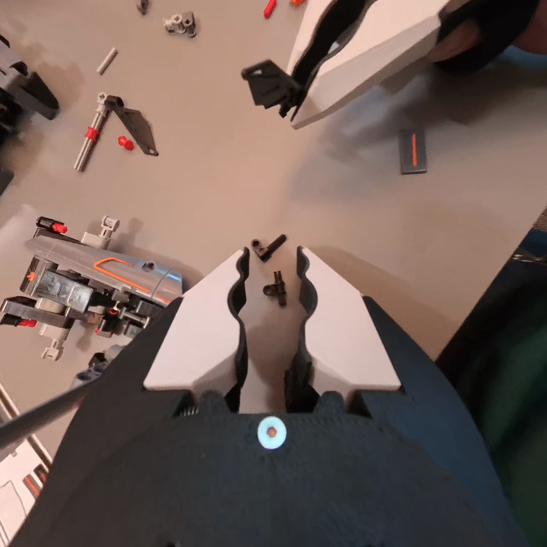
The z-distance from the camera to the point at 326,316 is 84 mm.
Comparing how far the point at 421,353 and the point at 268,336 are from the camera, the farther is the point at 268,336.
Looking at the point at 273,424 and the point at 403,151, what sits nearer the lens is the point at 273,424.
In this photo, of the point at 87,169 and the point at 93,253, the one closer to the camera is the point at 93,253.
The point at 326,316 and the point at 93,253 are 151 mm apart.
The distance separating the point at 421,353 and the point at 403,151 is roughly 149 mm.
